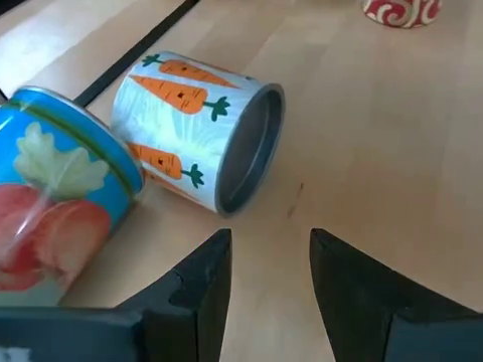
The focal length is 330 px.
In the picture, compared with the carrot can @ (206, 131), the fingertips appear lower.
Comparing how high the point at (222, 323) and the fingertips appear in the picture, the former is lower.
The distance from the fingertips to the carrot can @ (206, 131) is 4.9 centimeters.
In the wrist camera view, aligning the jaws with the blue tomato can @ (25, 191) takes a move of 8.5 centimeters to the left and 1.4 centimeters up.
